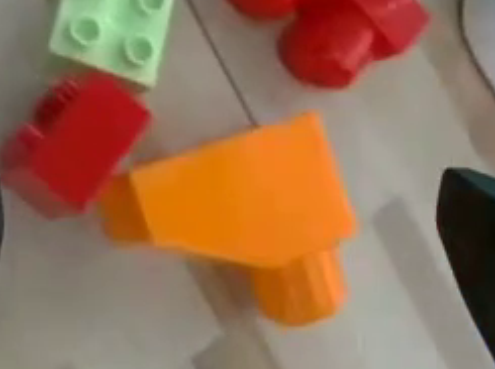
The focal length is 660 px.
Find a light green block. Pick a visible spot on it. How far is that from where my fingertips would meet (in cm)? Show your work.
Where the fingertips would meet: pixel (240, 208), depth ~ 10.9 cm
Light green block: pixel (114, 17), depth ~ 18.4 cm
Ahead = object depth - fingertip depth = 18.4 - 10.9 = 7.5 cm
Right of the fingertips ~ -2.8 cm
Down from the fingertips ~ -4.1 cm
Straight-line distance = sqrt(ahead**2 + right**2 + down**2) = sqrt(7.5**2 + (-2.8)**2 + (-4.1)**2) = 9.0 cm
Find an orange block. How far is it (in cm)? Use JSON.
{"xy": [243, 206], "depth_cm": 17.6}
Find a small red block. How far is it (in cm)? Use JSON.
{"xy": [77, 138], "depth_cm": 16.0}
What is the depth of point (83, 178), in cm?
15.9
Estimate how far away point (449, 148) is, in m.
0.254
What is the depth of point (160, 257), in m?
0.196
